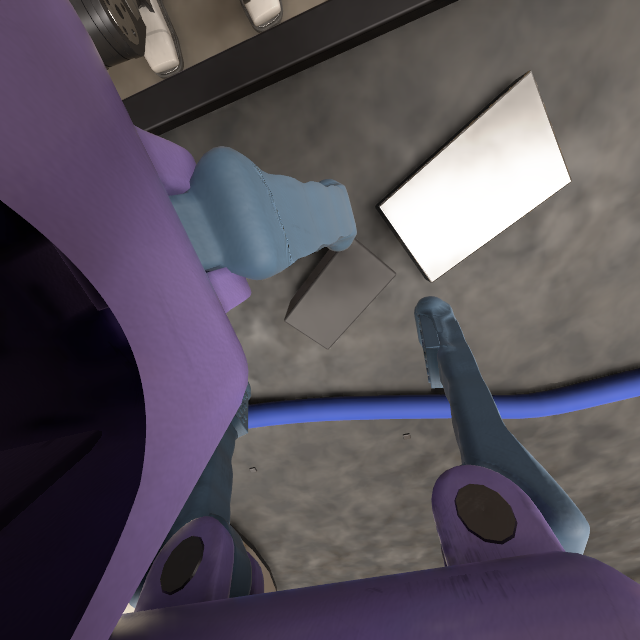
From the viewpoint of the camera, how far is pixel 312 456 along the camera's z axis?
352 millimetres

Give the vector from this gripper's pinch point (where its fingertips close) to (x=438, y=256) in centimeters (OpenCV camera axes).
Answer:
(10.5, -7.4, 7.9)

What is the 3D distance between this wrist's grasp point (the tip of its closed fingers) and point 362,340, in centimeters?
14.1

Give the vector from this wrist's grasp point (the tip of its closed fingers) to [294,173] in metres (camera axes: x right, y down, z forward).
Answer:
(-0.025, -0.141, 0.065)

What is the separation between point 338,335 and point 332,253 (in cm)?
7.1

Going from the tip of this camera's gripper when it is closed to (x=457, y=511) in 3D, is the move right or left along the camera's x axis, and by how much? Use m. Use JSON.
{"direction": "right", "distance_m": 0.023}

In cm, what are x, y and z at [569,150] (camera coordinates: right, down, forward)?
(20.6, -14.0, 19.3)

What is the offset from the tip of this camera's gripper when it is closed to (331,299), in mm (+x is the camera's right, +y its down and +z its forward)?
(6, -33, 59)

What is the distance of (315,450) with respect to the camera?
34.7 centimetres

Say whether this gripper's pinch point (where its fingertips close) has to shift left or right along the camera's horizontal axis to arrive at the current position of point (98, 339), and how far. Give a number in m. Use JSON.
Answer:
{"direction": "left", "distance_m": 0.038}

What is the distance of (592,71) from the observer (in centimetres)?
17.2

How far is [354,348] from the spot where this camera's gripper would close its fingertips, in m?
0.144

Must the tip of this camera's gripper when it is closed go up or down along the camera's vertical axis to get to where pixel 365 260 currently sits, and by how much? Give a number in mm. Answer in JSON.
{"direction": "up", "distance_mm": 62}

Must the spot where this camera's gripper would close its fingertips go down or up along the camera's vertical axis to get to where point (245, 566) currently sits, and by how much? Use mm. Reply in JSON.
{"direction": "down", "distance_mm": 45}

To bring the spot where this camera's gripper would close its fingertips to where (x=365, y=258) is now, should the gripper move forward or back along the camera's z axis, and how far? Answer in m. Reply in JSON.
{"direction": "forward", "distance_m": 0.045}

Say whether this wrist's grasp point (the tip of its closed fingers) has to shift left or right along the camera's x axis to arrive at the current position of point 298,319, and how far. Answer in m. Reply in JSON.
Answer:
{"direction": "left", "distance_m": 0.022}

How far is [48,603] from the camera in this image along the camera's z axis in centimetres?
1.7

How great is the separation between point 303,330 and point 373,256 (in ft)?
0.279

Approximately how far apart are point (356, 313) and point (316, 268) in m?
0.059

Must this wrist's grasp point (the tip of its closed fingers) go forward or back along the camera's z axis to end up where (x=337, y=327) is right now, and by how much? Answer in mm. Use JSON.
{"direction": "forward", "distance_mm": 70}
